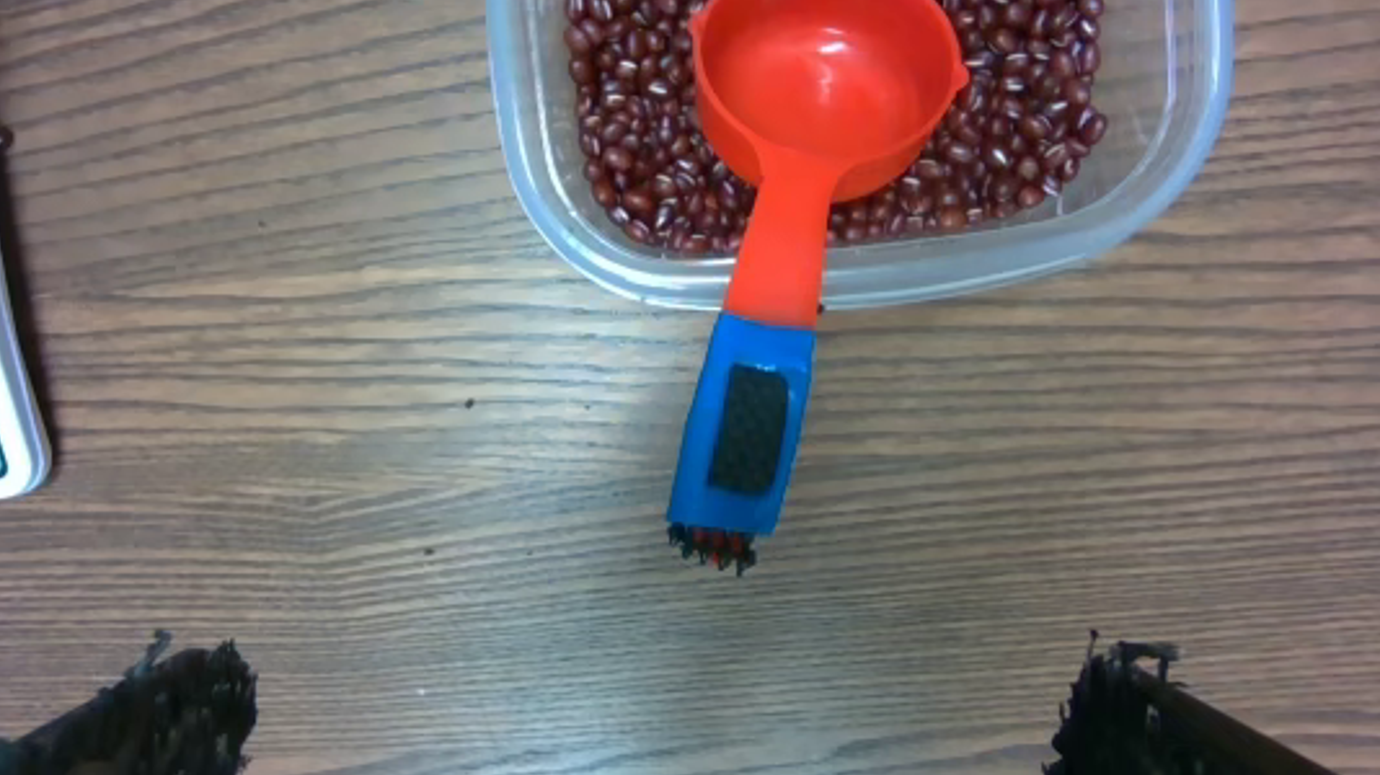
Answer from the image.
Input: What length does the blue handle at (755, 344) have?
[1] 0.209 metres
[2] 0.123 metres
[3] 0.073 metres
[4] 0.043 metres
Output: [4]
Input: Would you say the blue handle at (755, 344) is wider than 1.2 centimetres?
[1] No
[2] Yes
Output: [2]
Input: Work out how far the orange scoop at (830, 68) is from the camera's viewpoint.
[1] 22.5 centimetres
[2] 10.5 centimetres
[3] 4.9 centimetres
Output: [1]
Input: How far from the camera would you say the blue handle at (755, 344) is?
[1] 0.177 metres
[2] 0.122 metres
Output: [1]
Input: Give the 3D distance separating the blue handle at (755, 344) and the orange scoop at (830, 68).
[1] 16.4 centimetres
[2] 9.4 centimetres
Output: [2]
